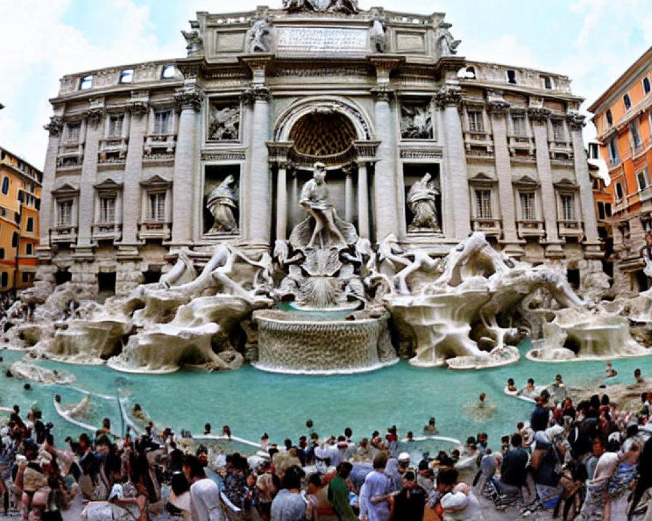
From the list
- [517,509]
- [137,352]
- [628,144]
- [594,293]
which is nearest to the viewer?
[517,509]

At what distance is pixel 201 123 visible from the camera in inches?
785

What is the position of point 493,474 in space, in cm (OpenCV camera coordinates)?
(205, 262, 541)

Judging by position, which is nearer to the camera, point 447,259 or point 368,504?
point 368,504

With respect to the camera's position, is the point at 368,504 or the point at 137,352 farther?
the point at 137,352

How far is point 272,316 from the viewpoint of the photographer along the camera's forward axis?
1352cm

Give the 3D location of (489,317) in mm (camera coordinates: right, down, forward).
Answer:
(5206, 1811, 14055)

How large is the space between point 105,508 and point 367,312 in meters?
10.0

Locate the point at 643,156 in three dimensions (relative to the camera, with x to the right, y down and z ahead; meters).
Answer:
(16.44, -5.38, 22.89)

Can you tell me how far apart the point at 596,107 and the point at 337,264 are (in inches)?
836

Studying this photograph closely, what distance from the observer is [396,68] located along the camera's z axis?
65.4 feet

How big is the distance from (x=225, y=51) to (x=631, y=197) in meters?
22.1

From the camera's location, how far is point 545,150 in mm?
21688

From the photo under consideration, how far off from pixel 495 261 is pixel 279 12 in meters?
15.5

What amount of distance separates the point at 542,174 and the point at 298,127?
11915mm

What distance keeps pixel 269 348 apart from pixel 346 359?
231 centimetres

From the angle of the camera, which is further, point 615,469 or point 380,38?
point 380,38

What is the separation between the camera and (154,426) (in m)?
8.15

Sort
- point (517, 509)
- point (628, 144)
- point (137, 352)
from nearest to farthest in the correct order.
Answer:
point (517, 509) → point (137, 352) → point (628, 144)

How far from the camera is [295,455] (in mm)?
6031

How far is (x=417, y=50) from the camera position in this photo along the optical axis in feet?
68.0

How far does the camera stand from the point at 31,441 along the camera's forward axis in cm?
568

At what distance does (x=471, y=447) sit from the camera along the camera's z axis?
256 inches
